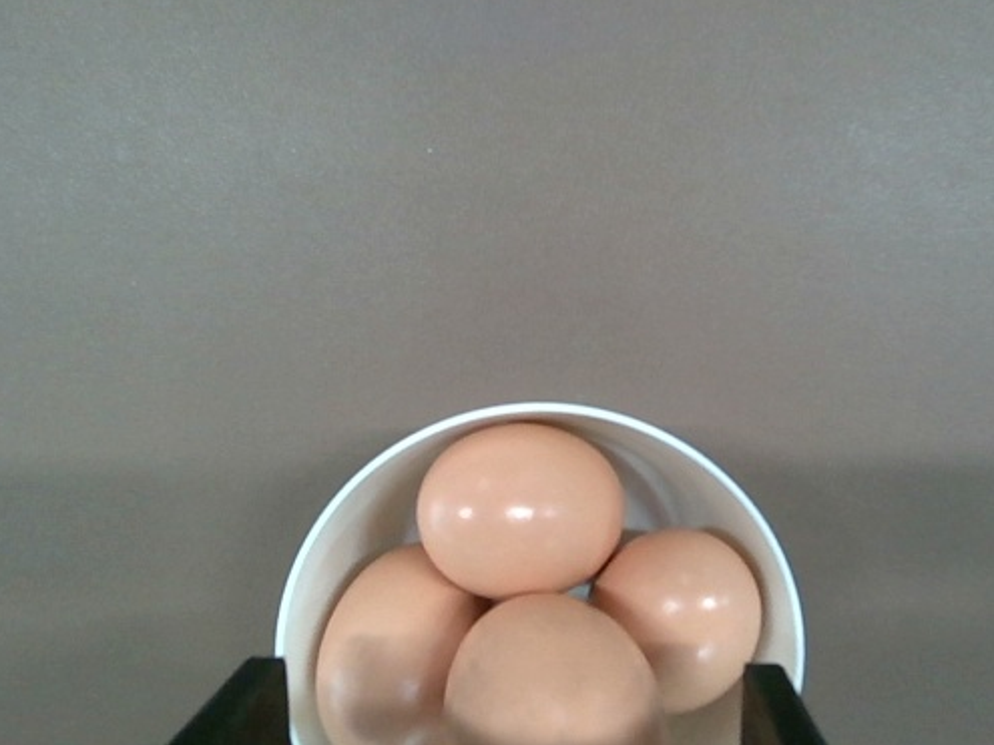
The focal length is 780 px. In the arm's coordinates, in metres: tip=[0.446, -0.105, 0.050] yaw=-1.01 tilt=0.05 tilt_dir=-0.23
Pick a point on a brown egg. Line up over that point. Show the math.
Brown egg: pixel (553, 713)
Spot straight below the gripper: (521, 679)
Error right in the image ≈ 0.006 m
Error up in the image ≈ 0.001 m
Image right, in the arm's axes = (cos(yaw), sin(yaw)) = (cos(-1.01), sin(-1.01)) = (0.532, -0.847)
Image up, in the arm's axes = (-sin(yaw), cos(yaw)) = (0.847, 0.532)
Move = error right × image right + error up × image up = 0.006 × (0.532, -0.847) + 0.001 × (0.847, 0.532) = (0.004, -0.005) m
Goal = tip + move = (0.446, -0.105) + (0.004, -0.005) = (0.450, -0.110) m
Length of the move = √(0.004² + (-0.005)²) = 0.006 m
Lined up already (within 0.02 m)? 0.006 < 0.02, so yes
